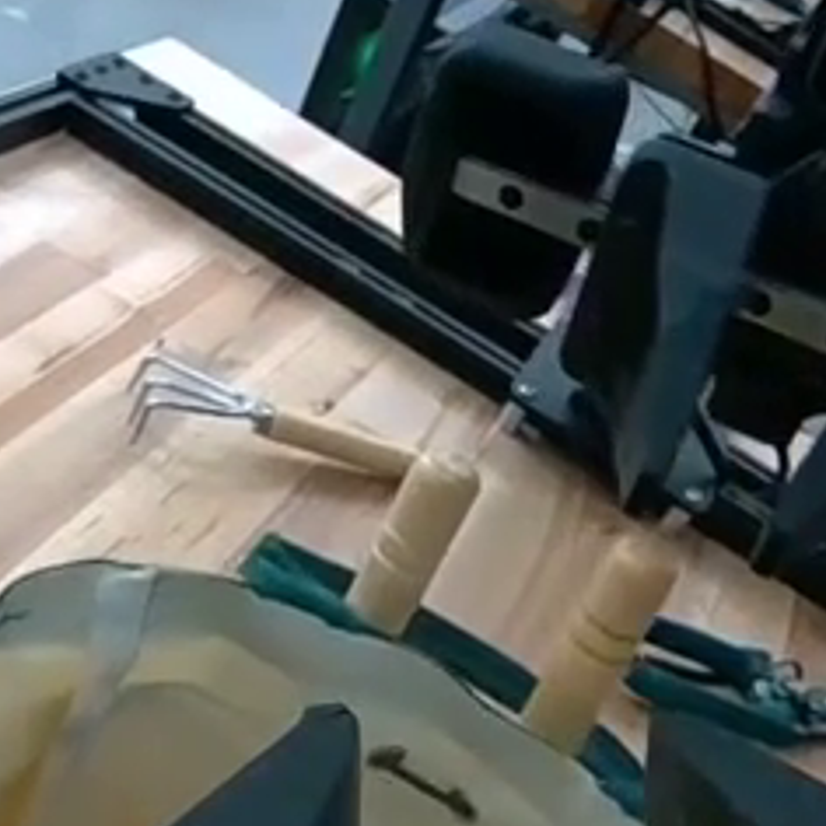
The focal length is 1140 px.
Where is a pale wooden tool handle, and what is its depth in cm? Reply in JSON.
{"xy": [435, 498], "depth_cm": 25.8}
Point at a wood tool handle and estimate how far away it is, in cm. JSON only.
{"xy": [302, 432], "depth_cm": 53.2}
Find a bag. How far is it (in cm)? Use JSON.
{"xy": [131, 673], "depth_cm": 24.3}
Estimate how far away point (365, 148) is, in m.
1.765
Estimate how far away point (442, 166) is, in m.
0.256
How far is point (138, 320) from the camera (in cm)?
56.7
